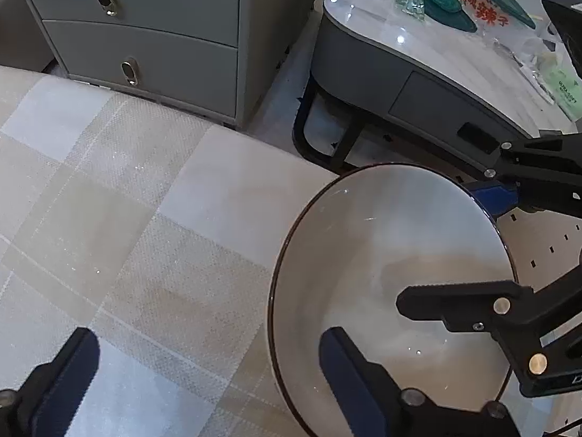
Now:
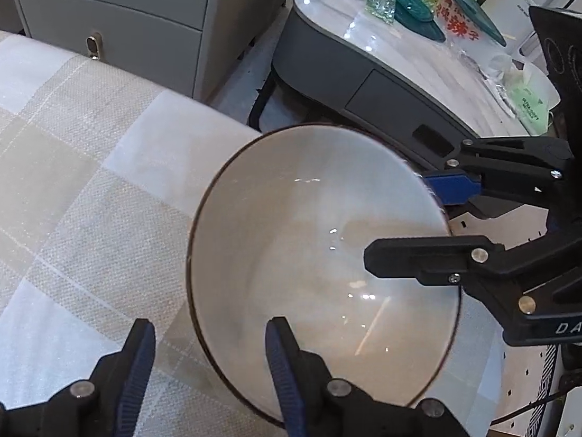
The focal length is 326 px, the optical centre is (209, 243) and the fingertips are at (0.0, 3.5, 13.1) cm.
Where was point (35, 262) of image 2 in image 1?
[98, 314]
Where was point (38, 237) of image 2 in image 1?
[99, 289]
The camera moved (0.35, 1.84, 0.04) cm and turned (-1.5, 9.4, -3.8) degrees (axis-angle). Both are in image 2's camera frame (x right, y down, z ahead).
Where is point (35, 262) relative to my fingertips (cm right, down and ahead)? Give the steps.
Match in image 1: (98, 314)
Lens distortion: large, but it mostly cancels out here
Corrected for the turn = (98, 314) rotated by (1.5, -9.4, 3.8) degrees = (30, 300)
Parallax in y = 300 - 262 = 38 px
Pixels from centre = 300 - 243 = 57 px
Depth = (focal length * move down - pixels from centre * move ahead) / parallax = (326 * 1.84 - 57 * 0.04) / 38 = (599.84 - 2.28) / 38 = 597.56 / 38 = 15.7 cm
Right of the camera: about -9.4 cm
Down from the camera: about 1.1 cm
Offset = (right, down, depth) - fingertips = (-9.4, 1.1, 15.7) - (0.0, 3.5, 13.1) = (-9.4, -2.4, 2.6) cm
Between the fingers? no
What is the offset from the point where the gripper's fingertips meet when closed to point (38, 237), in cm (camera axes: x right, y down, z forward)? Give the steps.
Match in image 1: (99, 289)
Lens distortion: large, but it mostly cancels out here
Corrected for the turn = (99, 289) rotated by (1.5, -9.4, 3.8) degrees = (33, 274)
Parallax in y = 274 - 237 = 37 px
Pixels from centre = 274 - 243 = 31 px
Depth = (focal length * move down - pixels from centre * move ahead) / parallax = (326 * 1.84 - 31 * 0.04) / 37 = (599.84 - 1.24) / 37 = 598.6 / 37 = 16.2 cm
Right of the camera: about -9.5 cm
Down from the camera: about -0.3 cm
Offset = (right, down, depth) - fingertips = (-9.5, -0.3, 16.2) - (0.0, 3.5, 13.1) = (-9.5, -3.8, 3.1) cm
Between the fingers? no
